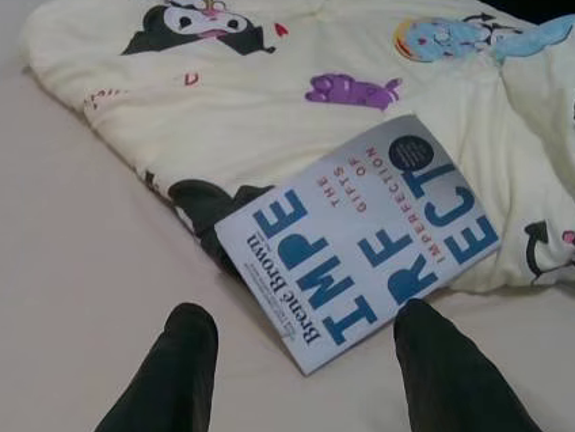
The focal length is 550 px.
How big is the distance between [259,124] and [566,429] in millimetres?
384

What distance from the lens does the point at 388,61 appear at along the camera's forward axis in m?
0.694

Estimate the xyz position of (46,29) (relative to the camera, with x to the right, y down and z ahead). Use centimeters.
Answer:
(-32.5, -25.1, 73.6)

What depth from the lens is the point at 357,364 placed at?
1.425ft

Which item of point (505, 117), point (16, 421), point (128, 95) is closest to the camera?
point (16, 421)

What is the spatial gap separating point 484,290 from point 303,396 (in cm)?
17.9

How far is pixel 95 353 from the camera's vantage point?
1.470 feet

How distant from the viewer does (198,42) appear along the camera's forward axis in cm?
70.5

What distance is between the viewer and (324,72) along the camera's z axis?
0.670 metres

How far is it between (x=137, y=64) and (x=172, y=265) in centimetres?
30.0

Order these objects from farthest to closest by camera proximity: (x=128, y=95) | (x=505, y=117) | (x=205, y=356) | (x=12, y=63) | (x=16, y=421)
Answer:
(x=12, y=63) > (x=128, y=95) > (x=505, y=117) > (x=16, y=421) > (x=205, y=356)

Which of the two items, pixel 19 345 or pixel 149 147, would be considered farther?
pixel 149 147

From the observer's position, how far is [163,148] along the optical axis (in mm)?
569

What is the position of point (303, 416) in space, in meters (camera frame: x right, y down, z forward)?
(0.011, 0.150, 0.407)

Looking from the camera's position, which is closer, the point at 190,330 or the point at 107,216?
the point at 190,330

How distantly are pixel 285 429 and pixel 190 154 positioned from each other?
285mm

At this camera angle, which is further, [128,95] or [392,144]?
[128,95]

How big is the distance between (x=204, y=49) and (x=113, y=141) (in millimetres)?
175

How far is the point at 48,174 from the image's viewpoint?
24.37 inches

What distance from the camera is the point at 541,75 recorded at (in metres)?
0.496

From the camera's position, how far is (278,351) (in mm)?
445

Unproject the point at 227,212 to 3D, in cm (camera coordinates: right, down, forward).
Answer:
(-5.6, -0.3, 50.3)

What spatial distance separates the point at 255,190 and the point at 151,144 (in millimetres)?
138
